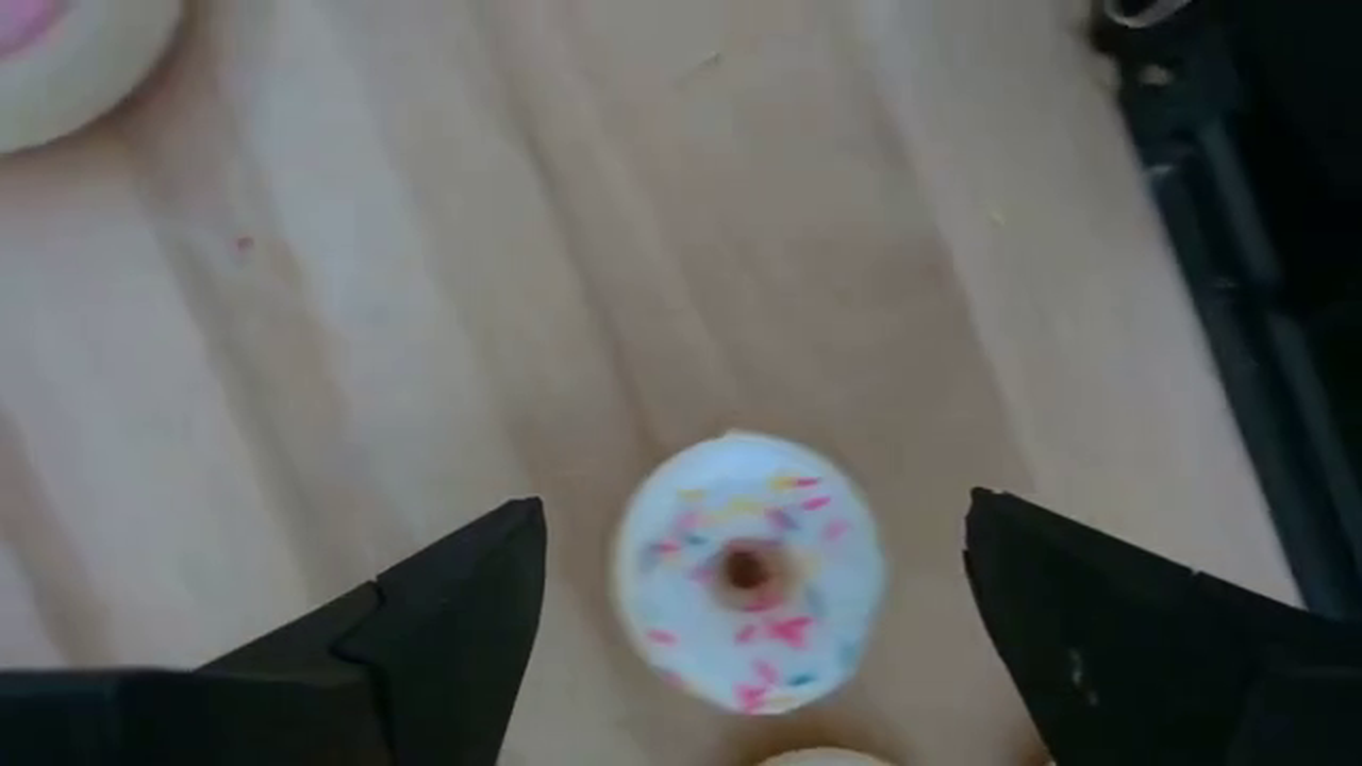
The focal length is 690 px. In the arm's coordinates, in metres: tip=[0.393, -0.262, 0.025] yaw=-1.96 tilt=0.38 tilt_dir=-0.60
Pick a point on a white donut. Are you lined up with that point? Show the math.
White donut: pixel (750, 571)
Where the gripper would land: (733, 495)
Error right in the picture ≈ 0.003 m
Error up in the picture ≈ -0.014 m
Picture right, in the arm's axes = (cos(yaw), sin(yaw)) = (cos(-1.96), sin(-1.96)) = (-0.379, -0.925)
Picture up, in the arm's axes = (-sin(yaw), cos(yaw)) = (0.925, -0.379)
Move = error right × picture right + error up × picture up = 0.003 × (-0.379, -0.925) + (-0.014) × (0.925, -0.379) = (-0.014, 0.003) m
Goal = tip + move = (0.393, -0.262) + (-0.014, 0.003) = (0.379, -0.259) m
Distance to move = √((-0.014)² + 0.003²) = 0.014 m
Lined up (within 0.02 m)? 0.014 < 0.02, so yes
